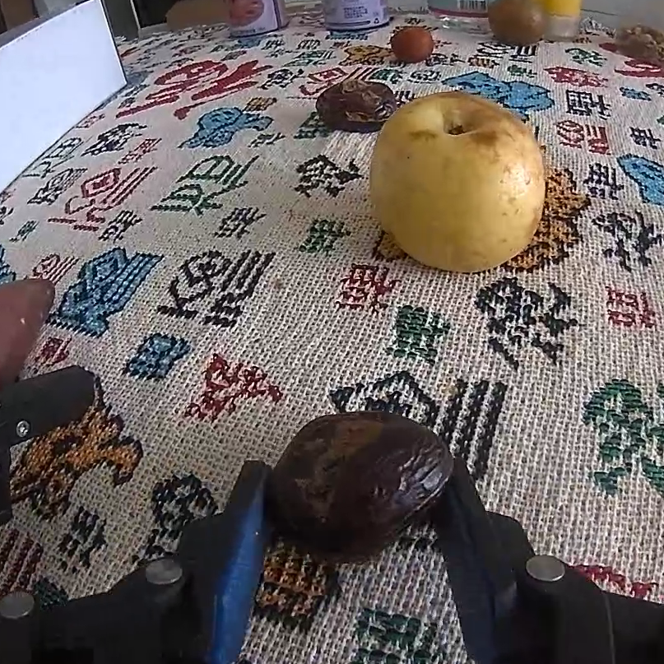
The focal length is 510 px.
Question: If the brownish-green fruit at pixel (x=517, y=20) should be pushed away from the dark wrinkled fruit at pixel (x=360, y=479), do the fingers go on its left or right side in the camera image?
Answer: left

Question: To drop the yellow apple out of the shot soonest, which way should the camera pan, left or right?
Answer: left

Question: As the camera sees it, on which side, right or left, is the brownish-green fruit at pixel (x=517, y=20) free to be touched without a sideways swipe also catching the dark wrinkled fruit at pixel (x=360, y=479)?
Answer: right

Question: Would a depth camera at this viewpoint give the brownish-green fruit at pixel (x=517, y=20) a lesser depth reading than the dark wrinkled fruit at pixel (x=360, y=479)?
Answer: no

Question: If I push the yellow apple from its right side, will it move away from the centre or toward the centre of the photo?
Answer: toward the centre

